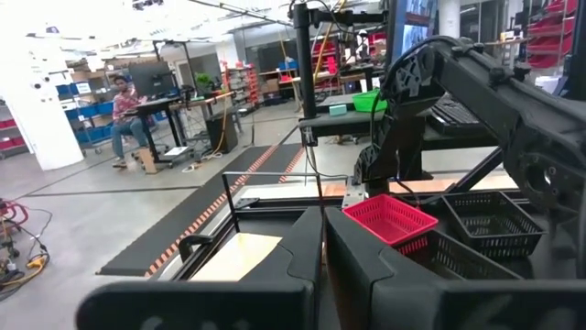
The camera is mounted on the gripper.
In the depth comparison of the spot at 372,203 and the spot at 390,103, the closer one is the spot at 390,103.
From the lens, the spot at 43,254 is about 8.2ft away.
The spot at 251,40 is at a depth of 16.6ft.
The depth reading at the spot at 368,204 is 2.1ft.
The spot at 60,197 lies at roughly 12.4ft from the camera.
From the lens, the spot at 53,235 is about 9.3ft away.
